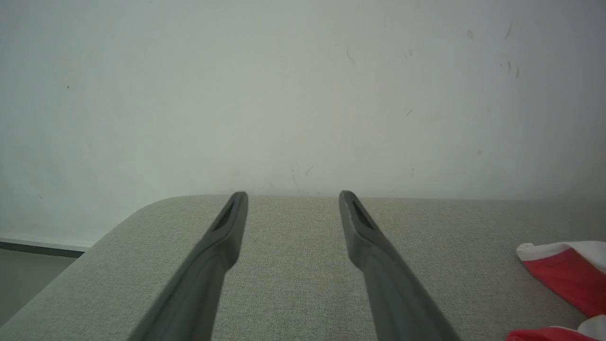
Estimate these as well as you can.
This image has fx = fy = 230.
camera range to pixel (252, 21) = 40.2 centimeters
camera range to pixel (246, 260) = 28.3 centimeters
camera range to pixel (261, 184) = 58.1 centimeters
